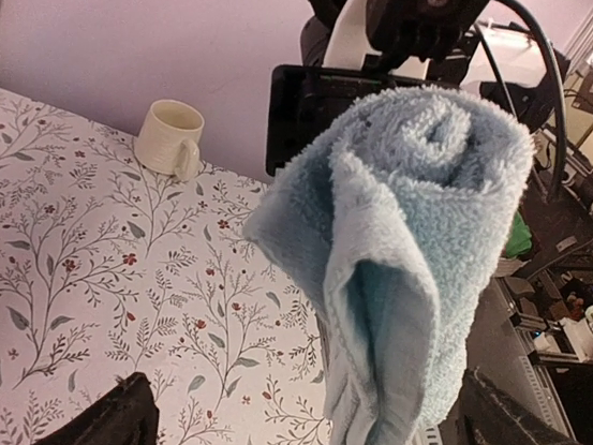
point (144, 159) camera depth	52.6 centimeters.
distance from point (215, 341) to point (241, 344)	3.2 centimeters.
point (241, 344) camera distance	40.1 centimeters.
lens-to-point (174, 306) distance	39.3 centimeters.
